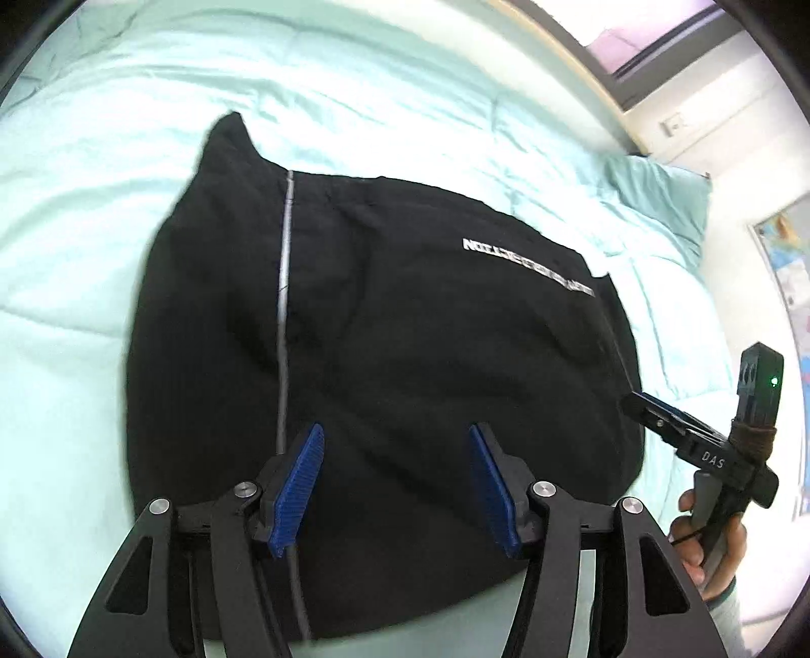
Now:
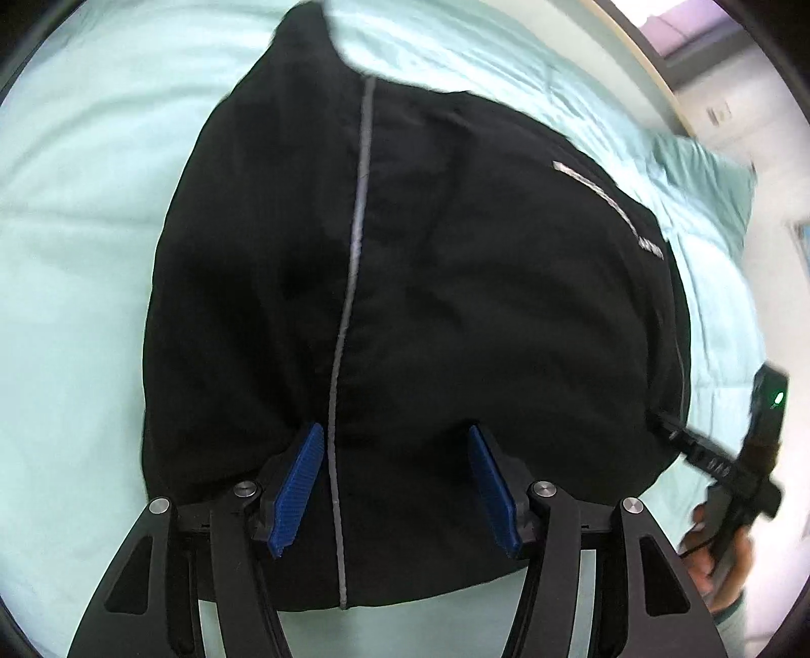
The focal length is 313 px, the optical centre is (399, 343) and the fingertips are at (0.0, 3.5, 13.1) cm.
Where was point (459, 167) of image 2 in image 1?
[375, 266]
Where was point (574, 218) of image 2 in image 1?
[489, 284]
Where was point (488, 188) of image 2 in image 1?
[401, 283]
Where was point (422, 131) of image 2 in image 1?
[342, 231]
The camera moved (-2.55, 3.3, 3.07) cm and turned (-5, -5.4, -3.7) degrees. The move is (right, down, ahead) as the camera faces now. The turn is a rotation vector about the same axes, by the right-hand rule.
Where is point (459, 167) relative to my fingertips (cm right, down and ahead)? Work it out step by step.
Match in image 1: (375, 266)
Lens distortion: too large to triangulate
Depth ~ 14.1 cm
Right of the camera ~ 3.1 cm
Down from the camera ~ -9.1 cm
Offset = (right, down, depth) - fingertips = (3.1, -9.1, 14.1) - (0.0, 3.5, 13.1) = (3.1, -12.6, 1.0) cm
Between the fingers? no
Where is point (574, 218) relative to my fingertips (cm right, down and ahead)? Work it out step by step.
Match in image 1: (489, 284)
Lens distortion: too large to triangulate
Depth ~ 15.6 cm
Right of the camera ~ 10.5 cm
Down from the camera ~ -7.5 cm
Offset = (right, down, depth) - fingertips = (10.5, -7.5, 15.6) - (0.0, 3.5, 13.1) = (10.5, -11.0, 2.5) cm
Between the fingers? no
